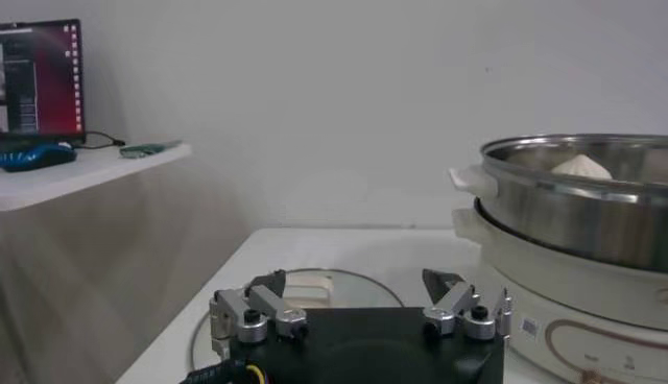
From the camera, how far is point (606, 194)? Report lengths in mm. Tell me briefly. From the viewpoint of this photo, point (606, 194) is 274 mm away.
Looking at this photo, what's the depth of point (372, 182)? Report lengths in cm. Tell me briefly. Along the camera's viewing axis, point (372, 182) is 74.0 cm out.
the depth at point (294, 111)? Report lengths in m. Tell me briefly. In this image, the depth of point (294, 111) is roughly 0.716 m.
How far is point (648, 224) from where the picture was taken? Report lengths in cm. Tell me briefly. From the lens, point (648, 224) is about 26.3 cm away.
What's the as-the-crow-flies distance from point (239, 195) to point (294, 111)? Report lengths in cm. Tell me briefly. Measured in 3D, the distance from point (239, 195) to point (294, 111) is 23.6 cm.
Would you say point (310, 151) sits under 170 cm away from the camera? Yep.
